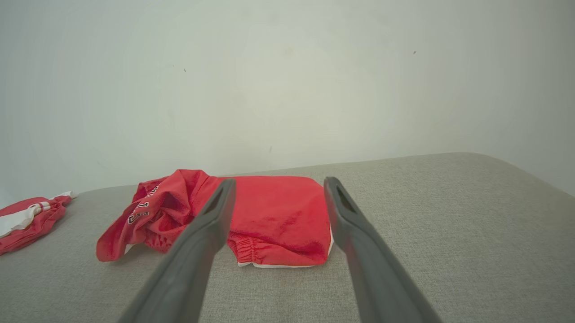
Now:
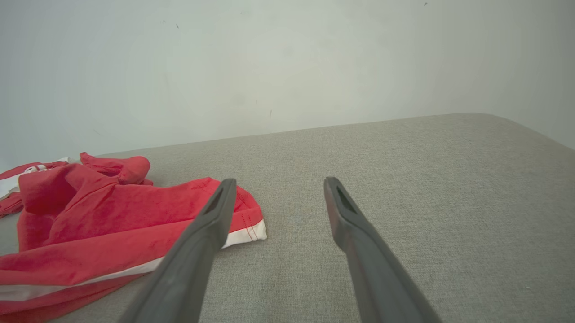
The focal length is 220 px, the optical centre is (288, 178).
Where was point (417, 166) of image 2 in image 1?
[411, 212]
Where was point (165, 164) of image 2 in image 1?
hidden
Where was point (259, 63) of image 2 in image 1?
[261, 106]
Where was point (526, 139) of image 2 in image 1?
[517, 182]
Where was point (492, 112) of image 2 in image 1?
[484, 148]
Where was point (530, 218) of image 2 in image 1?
[522, 269]
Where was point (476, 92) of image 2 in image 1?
[467, 130]
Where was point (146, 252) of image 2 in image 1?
hidden
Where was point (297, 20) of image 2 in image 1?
[296, 68]
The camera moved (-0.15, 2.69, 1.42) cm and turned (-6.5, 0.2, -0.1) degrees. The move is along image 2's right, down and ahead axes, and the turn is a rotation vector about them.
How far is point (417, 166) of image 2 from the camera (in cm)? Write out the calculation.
Same point in image 1: (411, 212)
Lens distortion: small
Without the rotation = (411, 212) rotated by (6.5, -0.2, 0.1) degrees = (409, 187)
Shift in y = 187 - 166 = 21 px
Pixels from centre = 187 - 178 = 9 px
Depth = (focal length * move down - pixels from centre * move ahead) / shift = (220 * 2.69 - 9 * 1.42) / 21 = (591.8 - 12.78) / 21 = 579.02 / 21 = 27.6 cm
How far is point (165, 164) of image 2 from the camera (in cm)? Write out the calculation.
Same point in image 1: hidden, so can't triangulate
Estimated depth ≈ 39.8 cm
